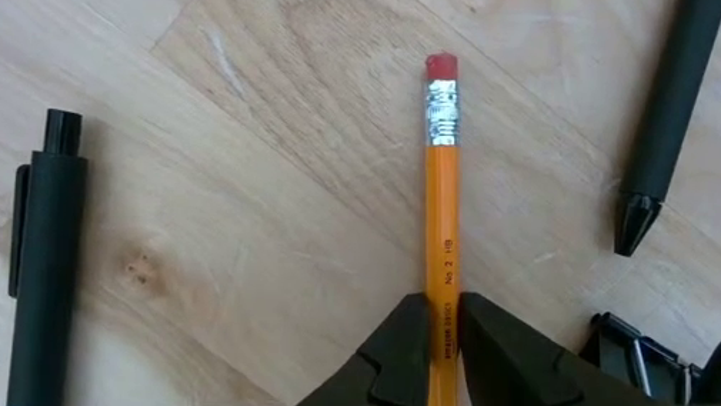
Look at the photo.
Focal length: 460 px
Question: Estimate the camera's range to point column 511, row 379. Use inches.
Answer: approximately 3 in

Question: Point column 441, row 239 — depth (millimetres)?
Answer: approximately 101 mm

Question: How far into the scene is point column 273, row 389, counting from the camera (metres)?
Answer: approximately 0.11 m

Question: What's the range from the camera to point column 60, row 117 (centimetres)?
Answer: approximately 10 cm

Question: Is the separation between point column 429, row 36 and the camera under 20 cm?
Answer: yes

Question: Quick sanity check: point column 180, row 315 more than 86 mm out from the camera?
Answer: yes

